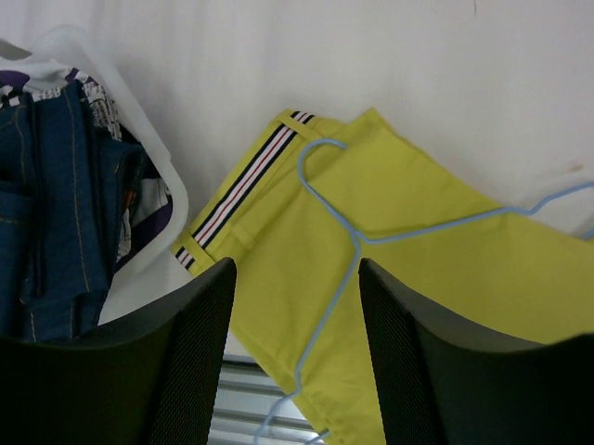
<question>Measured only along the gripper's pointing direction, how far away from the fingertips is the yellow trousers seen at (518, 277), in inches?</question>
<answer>3.1 inches</answer>
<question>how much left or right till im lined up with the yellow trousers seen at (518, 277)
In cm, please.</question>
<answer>Right by 18.9 centimetres</answer>
